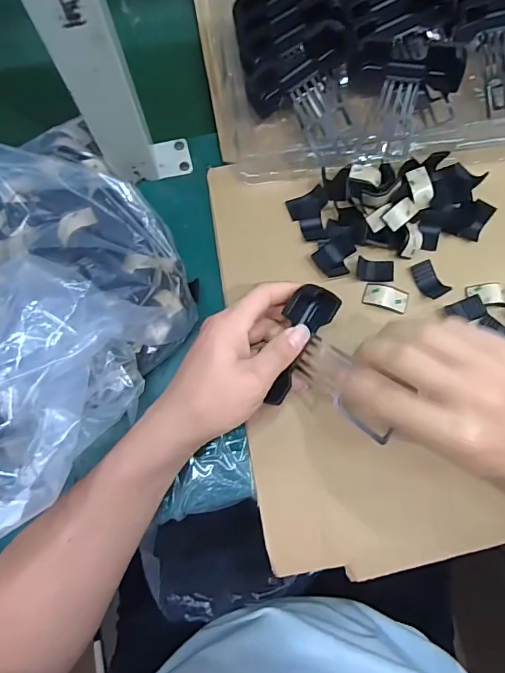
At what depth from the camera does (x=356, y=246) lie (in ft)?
1.277

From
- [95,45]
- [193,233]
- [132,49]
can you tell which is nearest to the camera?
[95,45]

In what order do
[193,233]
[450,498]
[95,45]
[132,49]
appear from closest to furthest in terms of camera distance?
[95,45], [450,498], [193,233], [132,49]

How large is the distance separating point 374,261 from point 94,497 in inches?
11.69

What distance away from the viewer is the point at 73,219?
0.349 m

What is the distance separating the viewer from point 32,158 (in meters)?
0.340

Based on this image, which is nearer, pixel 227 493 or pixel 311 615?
pixel 227 493

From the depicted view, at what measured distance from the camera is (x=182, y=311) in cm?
35.7

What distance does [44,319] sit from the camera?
29.0 cm

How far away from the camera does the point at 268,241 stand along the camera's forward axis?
39.9 centimetres

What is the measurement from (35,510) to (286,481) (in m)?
0.183

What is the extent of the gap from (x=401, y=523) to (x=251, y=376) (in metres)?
0.181

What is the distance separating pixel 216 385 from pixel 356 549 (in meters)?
0.183

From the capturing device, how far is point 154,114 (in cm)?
45.6

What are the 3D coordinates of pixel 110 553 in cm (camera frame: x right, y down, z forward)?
(-10.2, 15.6, 32.0)

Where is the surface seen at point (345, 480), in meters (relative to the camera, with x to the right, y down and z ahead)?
(0.078, 0.119, 0.363)

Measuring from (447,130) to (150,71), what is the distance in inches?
12.26

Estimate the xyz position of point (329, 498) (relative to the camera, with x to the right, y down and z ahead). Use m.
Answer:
(0.063, 0.132, 0.360)

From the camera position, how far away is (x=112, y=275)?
31.2cm

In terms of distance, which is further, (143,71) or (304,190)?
(143,71)

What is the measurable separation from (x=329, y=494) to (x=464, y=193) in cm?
29.5

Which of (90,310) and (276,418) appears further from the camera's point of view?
(276,418)

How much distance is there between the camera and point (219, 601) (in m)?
0.458
